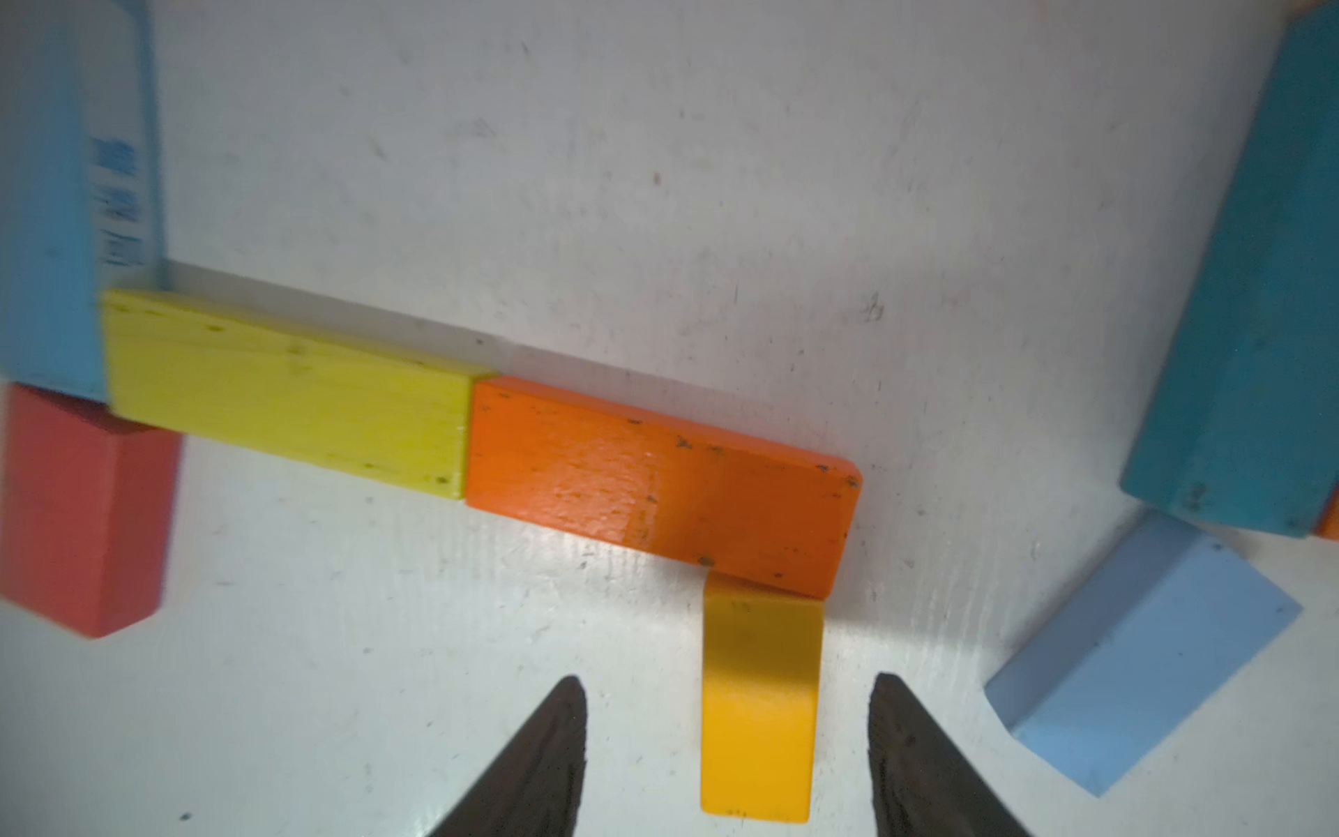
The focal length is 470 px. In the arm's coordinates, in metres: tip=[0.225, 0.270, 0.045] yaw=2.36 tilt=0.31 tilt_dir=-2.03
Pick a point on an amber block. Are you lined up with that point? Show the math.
Amber block: pixel (761, 696)
Going straight down, the gripper lands at: (723, 657)
Error right in the picture ≈ 0.008 m
Error up in the picture ≈ -0.009 m
Picture right, in the arm's axes = (cos(yaw), sin(yaw)) = (cos(2.36), sin(2.36)) = (-0.710, 0.704)
Picture up, in the arm's axes = (-sin(yaw), cos(yaw)) = (-0.704, -0.710)
Move = error right × picture right + error up × picture up = 0.008 × (-0.710, 0.704) + (-0.009) × (-0.704, -0.710) = (0.001, 0.012) m
New position = tip + move = (0.225, 0.270) + (0.001, 0.012) = (0.226, 0.282) m
Length of the move = √(0.001² + 0.012²) = 0.012 m
Lined up (within 0.02 m)? 0.012 < 0.02, so yes
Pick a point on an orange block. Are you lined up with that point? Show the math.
Orange block: pixel (657, 480)
Going straight down, the gripper lands at: (723, 657)
Error right in the picture ≈ -0.015 m
Error up in the picture ≈ 0.040 m
Picture right, in the arm's axes = (cos(yaw), sin(yaw)) = (cos(2.36), sin(2.36)) = (-0.710, 0.704)
Picture up, in the arm's axes = (-sin(yaw), cos(yaw)) = (-0.704, -0.710)
Move = error right × picture right + error up × picture up = -0.015 × (-0.710, 0.704) + 0.040 × (-0.704, -0.710) = (-0.018, -0.039) m
New position = tip + move = (0.225, 0.270) + (-0.018, -0.039) = (0.207, 0.231) m
Length of the move = √((-0.018)² + (-0.039)²) = 0.043 m
Lined up (within 0.02 m)? 0.043 ≥ 0.02, so no
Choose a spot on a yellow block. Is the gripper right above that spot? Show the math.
Yellow block: pixel (289, 383)
Going straight down, the gripper lands at: (723, 657)
Error right in the picture ≈ -0.097 m
Error up in the picture ≈ 0.058 m
Picture right, in the arm's axes = (cos(yaw), sin(yaw)) = (cos(2.36), sin(2.36)) = (-0.710, 0.704)
Picture up, in the arm's axes = (-sin(yaw), cos(yaw)) = (-0.704, -0.710)
Move = error right × picture right + error up × picture up = -0.097 × (-0.710, 0.704) + 0.058 × (-0.704, -0.710) = (0.028, -0.109) m
New position = tip + move = (0.225, 0.270) + (0.028, -0.109) = (0.253, 0.161) m
Length of the move = √(0.028² + (-0.109)²) = 0.113 m
Lined up (within 0.02 m)? 0.113 ≥ 0.02, so no
